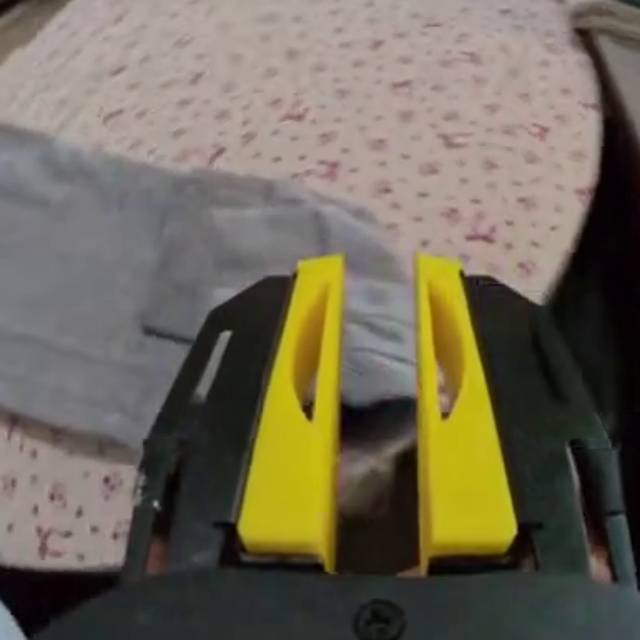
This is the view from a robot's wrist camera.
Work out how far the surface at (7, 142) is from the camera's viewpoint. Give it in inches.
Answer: The surface at (7, 142) is at a depth of 17.4 in.
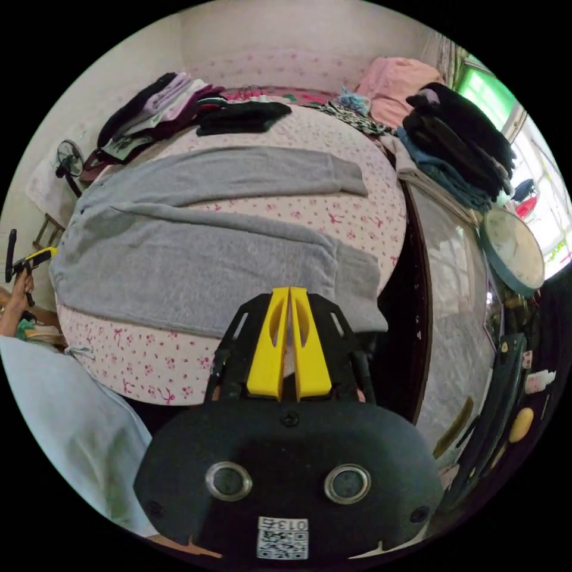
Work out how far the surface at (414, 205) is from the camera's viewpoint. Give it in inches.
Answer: The surface at (414, 205) is at a depth of 12.2 in.
